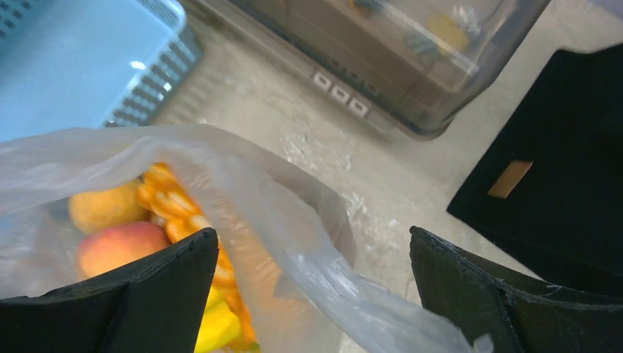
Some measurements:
How much further along its pointing direction must the tool tip go to reach the level of the black fabric bag at pixel 558,111? Round it. Answer in a sentence.
The approach depth from the fingertips to the black fabric bag at pixel 558,111 is about 22 cm.
Sideways adjustment for the black fabric bag at pixel 558,111? Round it. Answer in a sentence.
With respect to the gripper tips, the lateral displacement of the black fabric bag at pixel 558,111 is 27 cm to the right.
